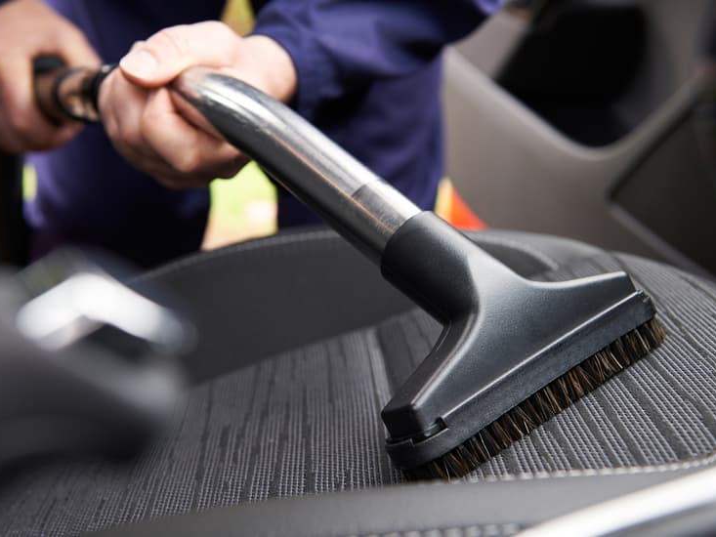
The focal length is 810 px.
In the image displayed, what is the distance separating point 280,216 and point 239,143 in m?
0.37

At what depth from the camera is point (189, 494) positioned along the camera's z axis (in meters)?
0.43

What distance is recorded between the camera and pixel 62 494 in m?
0.46

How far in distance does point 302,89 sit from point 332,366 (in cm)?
26

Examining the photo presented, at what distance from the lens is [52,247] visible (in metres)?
1.08

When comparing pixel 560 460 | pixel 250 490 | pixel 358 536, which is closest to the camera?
pixel 358 536

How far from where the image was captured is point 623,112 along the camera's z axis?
3.93ft

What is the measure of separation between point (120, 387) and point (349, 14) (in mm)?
605

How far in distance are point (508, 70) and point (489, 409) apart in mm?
1043

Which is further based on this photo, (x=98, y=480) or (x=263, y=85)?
(x=263, y=85)

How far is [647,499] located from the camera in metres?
0.27

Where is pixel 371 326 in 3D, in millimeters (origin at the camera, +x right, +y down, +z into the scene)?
(11, 45, 629)

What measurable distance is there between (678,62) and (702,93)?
0.75 meters

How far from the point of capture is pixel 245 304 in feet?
2.09

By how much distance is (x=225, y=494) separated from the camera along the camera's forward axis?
42 centimetres

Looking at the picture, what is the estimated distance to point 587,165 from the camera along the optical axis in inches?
44.9

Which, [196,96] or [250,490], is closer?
[250,490]

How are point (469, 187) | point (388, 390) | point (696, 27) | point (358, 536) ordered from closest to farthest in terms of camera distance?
1. point (358, 536)
2. point (388, 390)
3. point (696, 27)
4. point (469, 187)

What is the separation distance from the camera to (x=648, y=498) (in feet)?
0.87

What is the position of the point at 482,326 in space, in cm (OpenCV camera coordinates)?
(6, 3, 40)

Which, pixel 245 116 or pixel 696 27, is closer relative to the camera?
pixel 245 116

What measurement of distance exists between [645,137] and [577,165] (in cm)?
12

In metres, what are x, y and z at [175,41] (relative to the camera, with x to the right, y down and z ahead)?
(-0.13, -0.16, 0.57)
